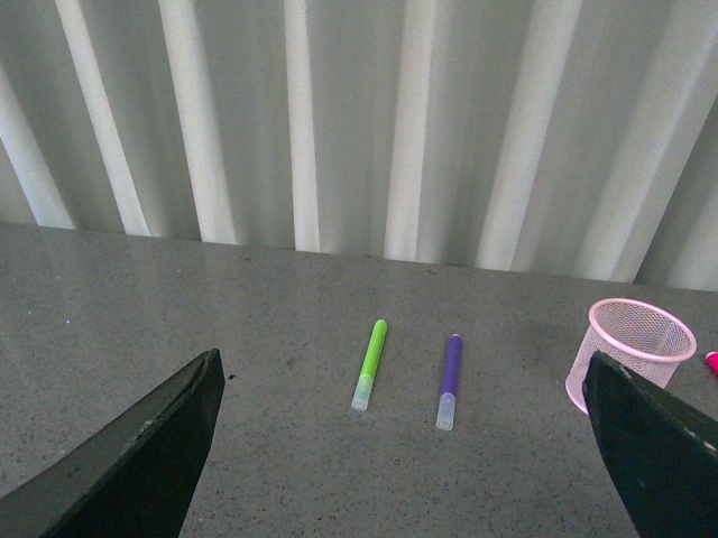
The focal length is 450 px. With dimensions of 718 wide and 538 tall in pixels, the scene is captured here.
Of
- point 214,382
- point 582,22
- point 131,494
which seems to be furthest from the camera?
point 582,22

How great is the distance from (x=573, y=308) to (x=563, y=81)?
295 mm

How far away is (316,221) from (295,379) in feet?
0.916

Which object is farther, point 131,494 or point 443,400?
point 443,400

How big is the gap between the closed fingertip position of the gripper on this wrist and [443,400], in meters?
0.371

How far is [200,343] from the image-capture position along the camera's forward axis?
1.689 feet

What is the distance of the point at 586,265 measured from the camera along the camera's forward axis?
2.264ft

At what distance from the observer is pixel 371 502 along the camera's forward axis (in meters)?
0.357

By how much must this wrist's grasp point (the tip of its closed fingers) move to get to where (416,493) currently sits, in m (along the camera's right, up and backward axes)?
(0.039, -0.158, -0.264)

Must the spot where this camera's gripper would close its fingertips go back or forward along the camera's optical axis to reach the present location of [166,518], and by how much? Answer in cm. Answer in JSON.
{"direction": "back", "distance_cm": 2.4}

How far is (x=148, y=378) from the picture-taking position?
18.28 inches

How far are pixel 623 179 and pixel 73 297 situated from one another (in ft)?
2.463

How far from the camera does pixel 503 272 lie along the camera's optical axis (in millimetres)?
686

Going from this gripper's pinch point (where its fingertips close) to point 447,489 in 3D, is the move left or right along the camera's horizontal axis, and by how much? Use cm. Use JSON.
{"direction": "right", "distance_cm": 6.5}

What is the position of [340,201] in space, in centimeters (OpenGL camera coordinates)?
(-2.7, 11.3, -68.0)

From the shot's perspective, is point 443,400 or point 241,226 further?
point 241,226

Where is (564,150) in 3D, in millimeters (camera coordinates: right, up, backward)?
(275, 167, -594)

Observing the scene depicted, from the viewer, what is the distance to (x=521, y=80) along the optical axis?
549 mm

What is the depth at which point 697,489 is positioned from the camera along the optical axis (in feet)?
0.233

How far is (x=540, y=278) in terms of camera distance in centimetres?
67.8

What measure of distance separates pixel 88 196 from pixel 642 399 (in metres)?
0.872

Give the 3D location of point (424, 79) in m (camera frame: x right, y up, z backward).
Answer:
(0.081, 0.242, -0.548)

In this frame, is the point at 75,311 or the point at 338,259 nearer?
the point at 75,311

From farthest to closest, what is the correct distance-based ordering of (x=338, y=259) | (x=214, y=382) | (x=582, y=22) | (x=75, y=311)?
(x=338, y=259) → (x=75, y=311) → (x=582, y=22) → (x=214, y=382)

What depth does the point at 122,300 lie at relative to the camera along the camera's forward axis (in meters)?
0.580

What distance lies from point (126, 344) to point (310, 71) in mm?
394
